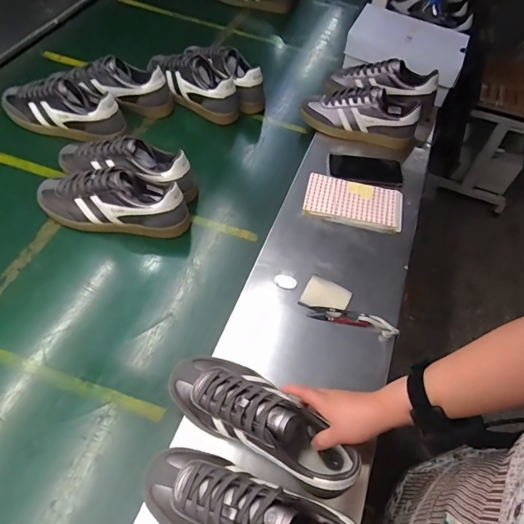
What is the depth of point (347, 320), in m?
0.634
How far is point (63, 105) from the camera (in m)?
0.767
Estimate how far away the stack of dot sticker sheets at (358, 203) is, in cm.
77.8
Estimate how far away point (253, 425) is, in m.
0.454
